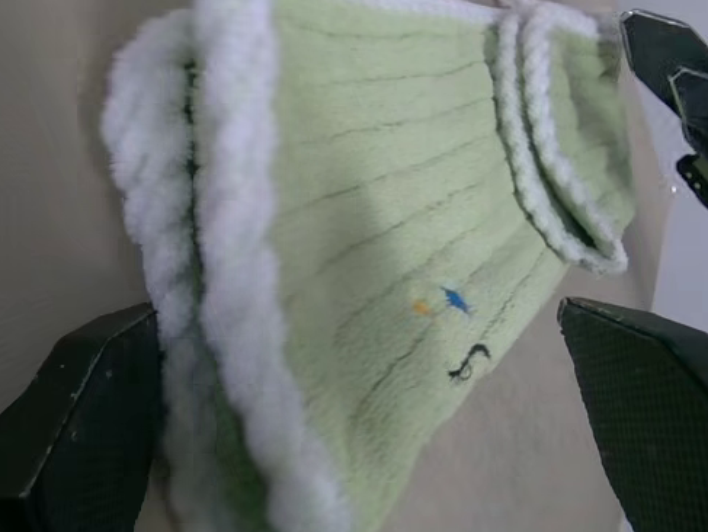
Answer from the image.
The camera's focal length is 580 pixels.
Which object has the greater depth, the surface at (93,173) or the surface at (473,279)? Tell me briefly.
It's the surface at (473,279).

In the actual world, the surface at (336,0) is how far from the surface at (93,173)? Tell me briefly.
It's about 6.6cm.

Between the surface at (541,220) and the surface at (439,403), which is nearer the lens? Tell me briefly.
Pretty sure it's the surface at (439,403).

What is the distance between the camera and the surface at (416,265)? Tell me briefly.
About 13.3cm.

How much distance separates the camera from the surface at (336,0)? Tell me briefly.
The depth is 12.4cm.

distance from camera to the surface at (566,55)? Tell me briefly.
About 22.6cm from the camera.

